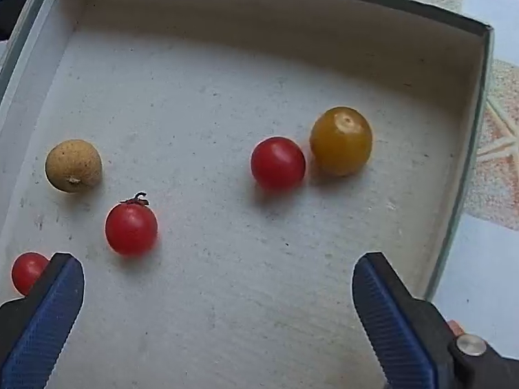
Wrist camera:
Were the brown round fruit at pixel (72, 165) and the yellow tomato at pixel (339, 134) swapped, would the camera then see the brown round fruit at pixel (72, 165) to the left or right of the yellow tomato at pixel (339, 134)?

right

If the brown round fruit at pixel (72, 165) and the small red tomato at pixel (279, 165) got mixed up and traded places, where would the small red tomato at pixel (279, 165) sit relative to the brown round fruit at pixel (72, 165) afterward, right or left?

left

